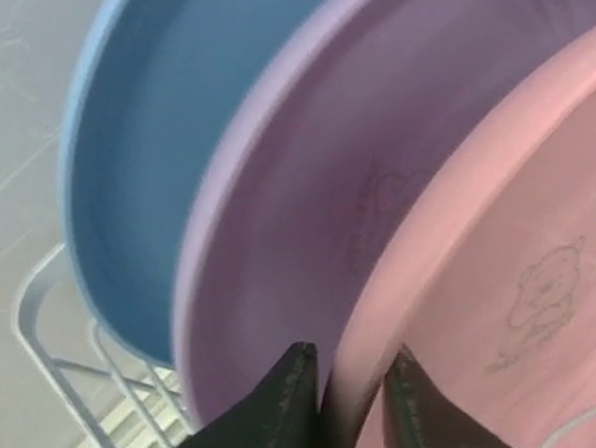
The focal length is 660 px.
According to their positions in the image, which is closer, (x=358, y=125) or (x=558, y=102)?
(x=558, y=102)

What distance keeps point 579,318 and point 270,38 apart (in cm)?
14.3

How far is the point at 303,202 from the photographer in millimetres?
188

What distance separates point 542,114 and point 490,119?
0.035 ft

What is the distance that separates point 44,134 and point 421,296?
0.627 ft

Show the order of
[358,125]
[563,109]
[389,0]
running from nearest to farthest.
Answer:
[563,109] → [389,0] → [358,125]

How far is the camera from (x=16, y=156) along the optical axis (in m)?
0.26

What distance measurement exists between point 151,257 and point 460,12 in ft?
0.41

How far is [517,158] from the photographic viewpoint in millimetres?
117

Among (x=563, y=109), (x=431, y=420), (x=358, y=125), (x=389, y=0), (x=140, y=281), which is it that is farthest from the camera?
(x=140, y=281)

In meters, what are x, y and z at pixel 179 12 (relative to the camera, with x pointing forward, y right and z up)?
(0.199, -0.034, 0.061)

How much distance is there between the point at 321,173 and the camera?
187 mm

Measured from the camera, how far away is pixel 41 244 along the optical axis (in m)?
0.29

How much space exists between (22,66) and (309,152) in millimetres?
123

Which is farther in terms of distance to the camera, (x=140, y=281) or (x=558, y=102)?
(x=140, y=281)

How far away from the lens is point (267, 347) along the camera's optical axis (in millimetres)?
200

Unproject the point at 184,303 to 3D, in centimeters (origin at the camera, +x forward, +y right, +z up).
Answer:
(15.2, -2.6, -1.8)

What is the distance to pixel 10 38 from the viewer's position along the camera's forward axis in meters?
0.23

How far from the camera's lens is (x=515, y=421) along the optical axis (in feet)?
0.73

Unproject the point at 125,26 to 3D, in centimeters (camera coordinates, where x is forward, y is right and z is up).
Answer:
(17.6, -4.4, 5.0)

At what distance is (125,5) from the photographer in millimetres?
170

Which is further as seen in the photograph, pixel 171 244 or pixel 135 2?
pixel 171 244

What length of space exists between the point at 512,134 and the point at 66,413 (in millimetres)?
324
